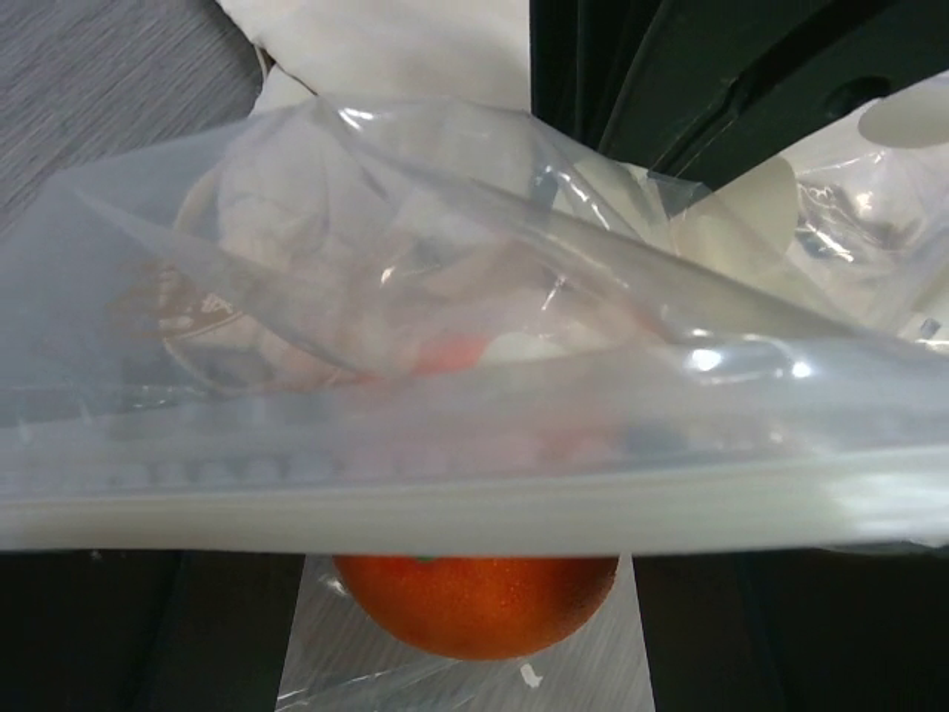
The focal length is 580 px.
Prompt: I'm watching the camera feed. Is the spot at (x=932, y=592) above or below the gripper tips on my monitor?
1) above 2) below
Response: 2) below

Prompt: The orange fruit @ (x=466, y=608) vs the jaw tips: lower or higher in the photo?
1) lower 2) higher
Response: 1) lower

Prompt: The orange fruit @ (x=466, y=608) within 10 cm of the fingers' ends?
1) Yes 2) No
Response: 1) Yes

